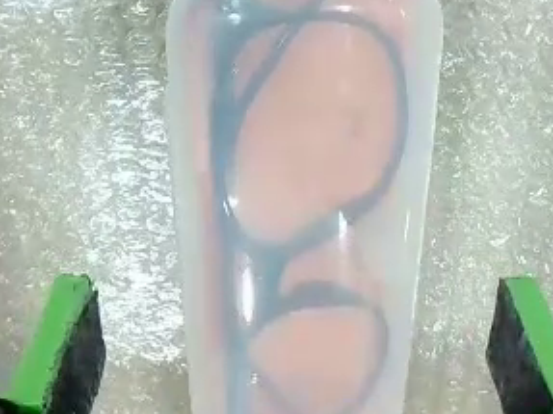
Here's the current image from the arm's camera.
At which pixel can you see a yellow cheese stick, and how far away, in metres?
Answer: Not in view.
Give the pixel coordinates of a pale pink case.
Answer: <303, 205>
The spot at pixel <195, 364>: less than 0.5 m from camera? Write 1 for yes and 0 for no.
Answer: 1
